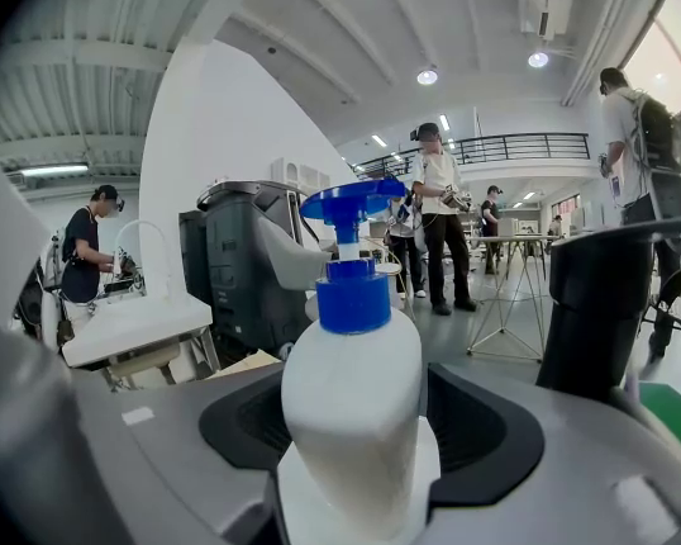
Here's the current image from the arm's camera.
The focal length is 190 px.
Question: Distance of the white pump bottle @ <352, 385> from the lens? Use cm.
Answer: The white pump bottle @ <352, 385> sits about 6.0cm away.

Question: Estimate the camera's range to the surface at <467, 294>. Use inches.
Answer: Roughly 59.4in.

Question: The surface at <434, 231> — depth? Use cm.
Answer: Looks like 145.8cm.

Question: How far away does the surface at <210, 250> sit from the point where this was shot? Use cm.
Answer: It's roughly 107.4cm from the lens.

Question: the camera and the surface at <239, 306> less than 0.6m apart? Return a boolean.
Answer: False

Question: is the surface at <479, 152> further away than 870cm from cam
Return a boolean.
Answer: False

